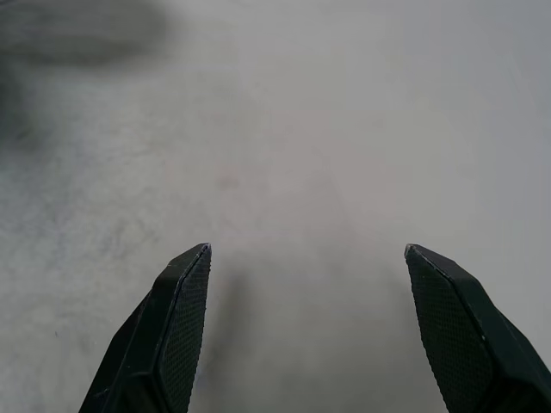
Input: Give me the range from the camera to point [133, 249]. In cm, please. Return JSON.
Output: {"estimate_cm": 12.3}
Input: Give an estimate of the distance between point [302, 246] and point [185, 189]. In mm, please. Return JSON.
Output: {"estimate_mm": 53}
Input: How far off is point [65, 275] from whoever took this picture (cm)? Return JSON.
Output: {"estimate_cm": 11.3}
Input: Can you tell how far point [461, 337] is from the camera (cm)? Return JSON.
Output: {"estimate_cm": 7.2}
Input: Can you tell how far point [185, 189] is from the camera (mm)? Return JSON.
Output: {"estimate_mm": 139}
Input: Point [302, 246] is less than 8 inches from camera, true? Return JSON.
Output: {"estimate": true}
